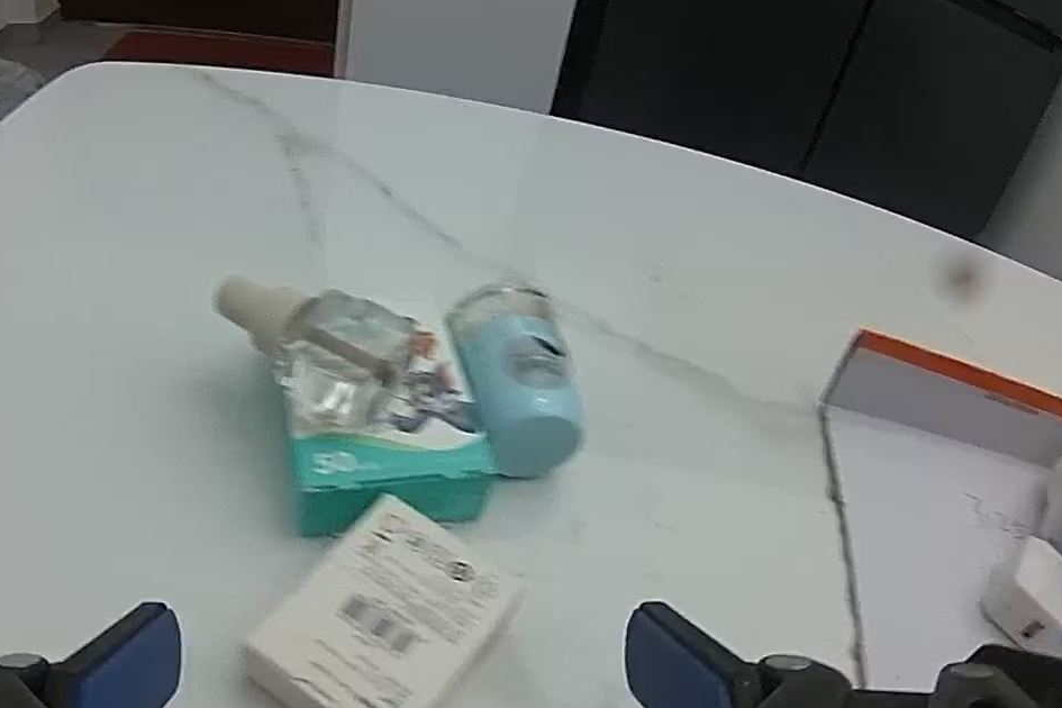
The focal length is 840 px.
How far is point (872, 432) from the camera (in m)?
0.38
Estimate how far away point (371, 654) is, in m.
0.25
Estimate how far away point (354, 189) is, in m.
0.46
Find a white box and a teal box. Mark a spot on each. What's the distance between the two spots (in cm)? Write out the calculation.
White box: at (386, 650), depth ≈ 25.0 cm
Teal box: at (380, 469), depth ≈ 29.0 cm
Difference across the image ≈ 5.3 cm
Depth difference = 29.0 − 25.0 = 4.0 cm
Straight-line distance = √(difference across the image² + depth difference²) = √(5.3² + 4.0²) = 6.6 cm
